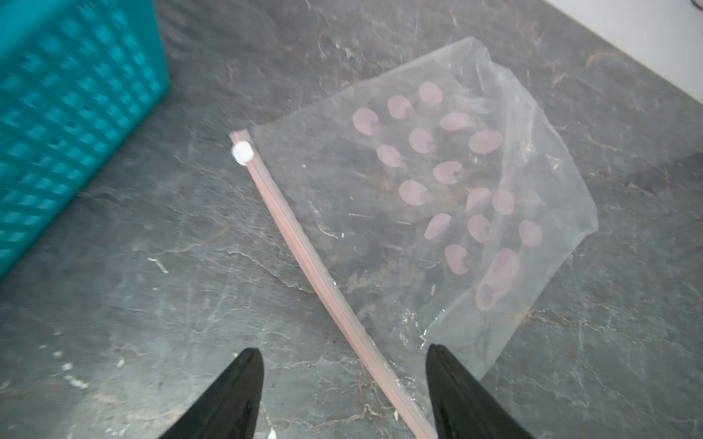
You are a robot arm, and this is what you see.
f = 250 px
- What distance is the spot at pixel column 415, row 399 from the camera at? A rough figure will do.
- About 18 cm.
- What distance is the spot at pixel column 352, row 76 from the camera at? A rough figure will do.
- About 23 cm.
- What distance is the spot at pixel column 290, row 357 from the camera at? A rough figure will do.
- About 17 cm.
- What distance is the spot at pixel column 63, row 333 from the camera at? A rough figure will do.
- About 15 cm.
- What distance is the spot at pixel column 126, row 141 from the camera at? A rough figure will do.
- About 18 cm.
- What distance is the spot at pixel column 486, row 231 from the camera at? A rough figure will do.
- About 22 cm.
